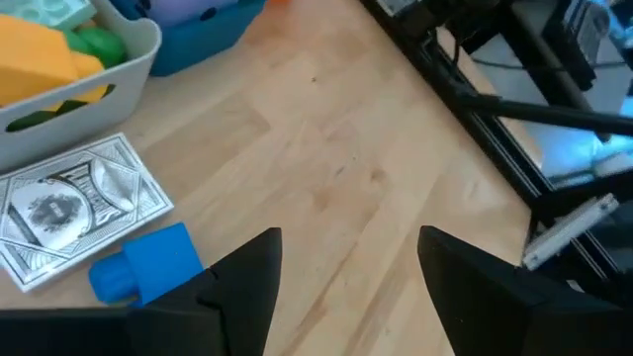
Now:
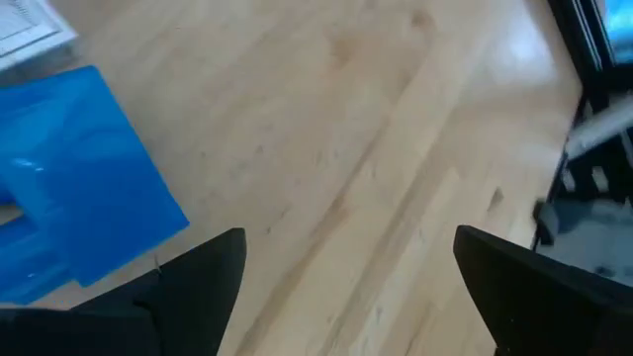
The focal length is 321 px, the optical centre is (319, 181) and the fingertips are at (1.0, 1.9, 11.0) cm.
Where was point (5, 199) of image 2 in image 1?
[134, 290]
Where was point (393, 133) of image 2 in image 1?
[360, 253]
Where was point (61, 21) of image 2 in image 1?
[169, 200]
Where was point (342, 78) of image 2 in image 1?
[323, 215]
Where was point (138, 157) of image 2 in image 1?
[196, 266]
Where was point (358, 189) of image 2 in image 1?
[334, 293]
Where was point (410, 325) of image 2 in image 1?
out of view
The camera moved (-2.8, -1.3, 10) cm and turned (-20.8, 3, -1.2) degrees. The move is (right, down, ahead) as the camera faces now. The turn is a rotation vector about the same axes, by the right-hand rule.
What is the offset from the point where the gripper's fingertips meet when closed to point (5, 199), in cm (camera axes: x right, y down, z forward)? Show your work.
In image 1: (134, 290)
Lens distortion: small
Corrected for the turn = (134, 290) rotated by (20.8, -3, 1.2) degrees = (120, 167)
Parallax in x = 120 − 5 = 115 px
Pixels from centre = 120 − 319 = -199 px
Depth = (focal length × move right − pixels from centre × move ahead) ÷ parallax = (321 × (-2.8) − (-199) × 10) ÷ 115 = (-898.8 − (-1990)) ÷ 115 = 1091.2 ÷ 115 = 9.5 cm
Right of the camera = (x − centre x) × depth ÷ focal length = (5 − 319) × 9.5 ÷ 321 = -9.3 cm
Down from the camera = (y − centre y) × depth ÷ focal length = (199 − 181) × 9.5 ÷ 321 = 0.5 cm
Offset = (right, down, depth) − fingertips = (-9.3, 0.5, 9.5) − (1.0, 1.9, 11.0) = (-10.3, -1.4, -1.5) cm
Would closing now pinch that exact spot? no
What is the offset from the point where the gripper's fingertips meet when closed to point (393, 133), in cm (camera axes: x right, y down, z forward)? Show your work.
In image 1: (360, 253)
Lens distortion: small
Corrected for the turn = (360, 253) rotated by (20.8, -3, 1.2) degrees = (342, 136)
Parallax in x = 342 − 393 = -51 px
Pixels from centre = 342 − 319 = 23 px
Depth = (focal length × move right − pixels from centre × move ahead) ÷ parallax = (321 × (-2.8) − 23 × 10) ÷ (-51) = (-898.8 − 230) ÷ (-51) = -1128.8 ÷ (-51) = 22.1 cm
Right of the camera = (x − centre x) × depth ÷ focal length = (393 − 319) × 22.1 ÷ 321 = 5.1 cm
Down from the camera = (y − centre y) × depth ÷ focal length = (133 − 181) × 22.1 ÷ 321 = -3.3 cm
Offset = (right, down, depth) − fingertips = (5.1, -3.3, 22.1) − (1.0, 1.9, 11.0) = (4.1, -5.2, 11.1) cm
Would closing now pinch that exact spot? no
